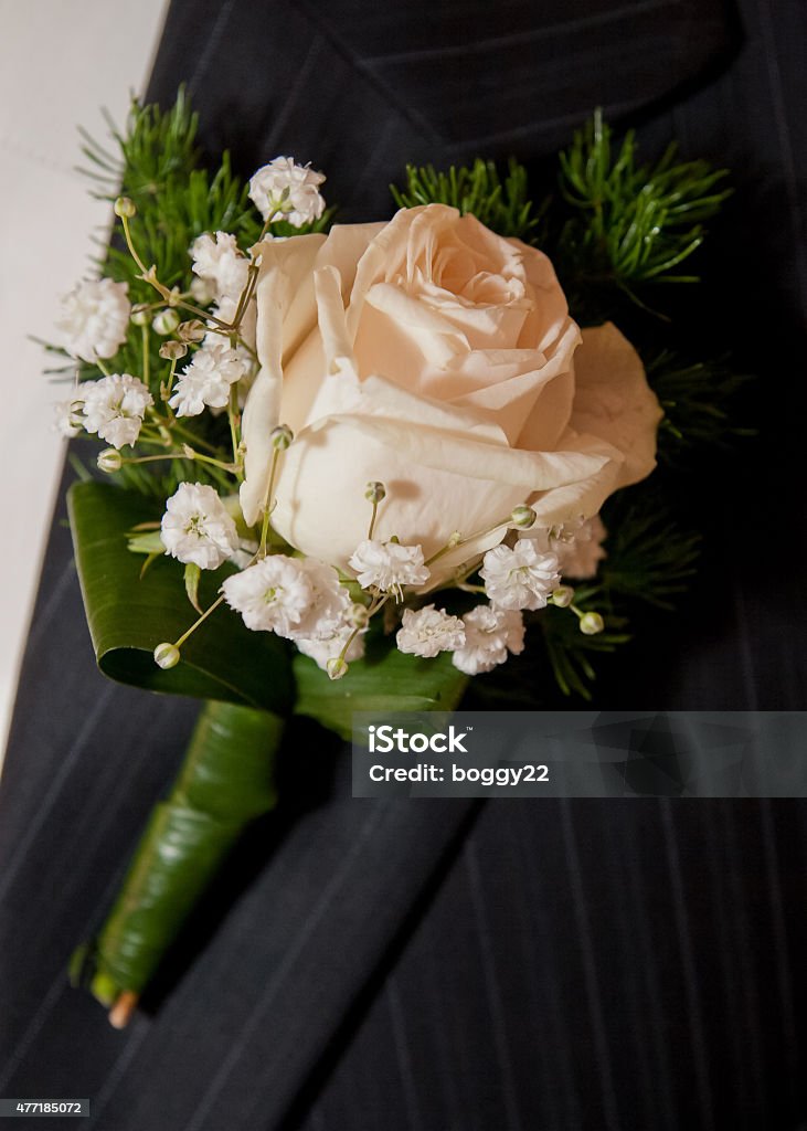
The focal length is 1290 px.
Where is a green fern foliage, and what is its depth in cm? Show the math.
Location: (633, 208)
Edge pixels: (561, 172), (701, 242)
Apparent span = √((701 − 561)² + (242 − 172)²) = 157 px
True span ≈ 2.6 cm
Depth = focal length × true span ÷ apparent span = 1290 × 2.6 ÷ 157 = 21.4 cm
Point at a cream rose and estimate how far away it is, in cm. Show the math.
Location: (434, 388)
Edge pixels: (262, 361), (655, 429)
Apparent span = √((655 − 262)² + (429 − 361)²) = 399 px
True span ≈ 5.0 cm
Depth = focal length × true span ÷ apparent span = 1290 × 5.0 ÷ 399 = 16.2 cm
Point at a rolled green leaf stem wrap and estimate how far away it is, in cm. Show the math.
Location: (187, 845)
Edge pixels: (101, 1001), (258, 711)
Apparent span = √((258 − 101)² + (1001 − 711)²) = 330 px
True span ≈ 5.6 cm
Depth = focal length × true span ÷ apparent span = 1290 × 5.6 ÷ 330 = 21.9 cm
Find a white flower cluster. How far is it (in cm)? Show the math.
Location: (297, 605)
Edge pixels: (235, 573), (363, 645)
Apparent span = √((363 − 235)² + (645 − 573)²) = 147 px
True span ≈ 1.8 cm
Depth = focal length × true span ÷ apparent span = 1290 × 1.8 ÷ 147 = 15.8 cm
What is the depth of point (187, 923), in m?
0.226
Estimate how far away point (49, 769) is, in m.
0.232
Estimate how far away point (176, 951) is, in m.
0.229
